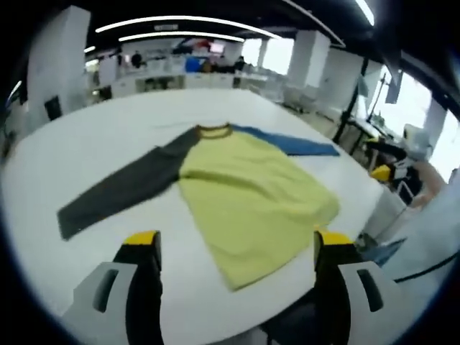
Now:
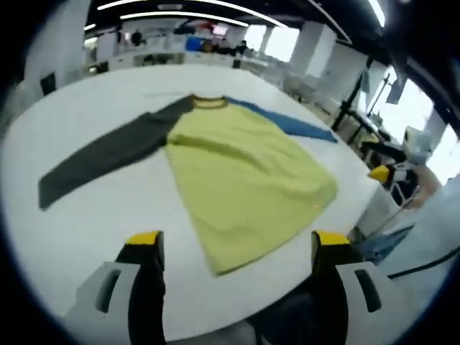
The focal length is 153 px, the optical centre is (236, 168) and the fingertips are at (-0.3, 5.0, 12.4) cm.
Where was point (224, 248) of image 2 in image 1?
[238, 268]
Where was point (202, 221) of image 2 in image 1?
[216, 246]
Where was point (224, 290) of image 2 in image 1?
[239, 302]
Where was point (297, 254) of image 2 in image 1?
[302, 269]
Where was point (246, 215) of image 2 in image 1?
[255, 239]
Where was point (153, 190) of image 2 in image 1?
[171, 222]
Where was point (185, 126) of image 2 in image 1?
[195, 160]
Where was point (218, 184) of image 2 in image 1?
[229, 214]
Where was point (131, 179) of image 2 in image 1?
[150, 214]
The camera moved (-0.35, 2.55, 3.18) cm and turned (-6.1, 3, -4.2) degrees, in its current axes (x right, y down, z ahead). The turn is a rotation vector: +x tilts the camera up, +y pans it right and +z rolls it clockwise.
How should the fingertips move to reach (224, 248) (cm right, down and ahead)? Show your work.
In image 1: (238, 268)
Lens distortion: too large to triangulate
Depth by eye: about 16.4 cm
Right of the camera: about -1.3 cm
Down from the camera: about 9.6 cm
From the fingertips = (right, down, depth) - fingertips = (-1.3, 9.6, 16.4) - (-0.3, 5.0, 12.4) = (-1.0, 4.6, 4.0) cm
If I closed now, would that point be between the fingertips? no
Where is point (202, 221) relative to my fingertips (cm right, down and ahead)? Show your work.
In image 1: (216, 246)
Lens distortion: small
Corrected for the turn = (216, 246) rotated by (6.1, -3, 4.2) degrees = (204, 225)
Parallax in y = 225 - 221 = 4 px, too small to triangulate
Depth by eye: about 18.3 cm
Right of the camera: about -4.3 cm
Down from the camera: about 6.7 cm
From the fingertips = (right, down, depth) - fingertips = (-4.3, 6.7, 18.3) - (-0.3, 5.0, 12.4) = (-4.0, 1.7, 5.9) cm
If I closed now, would that point be between the fingertips? no
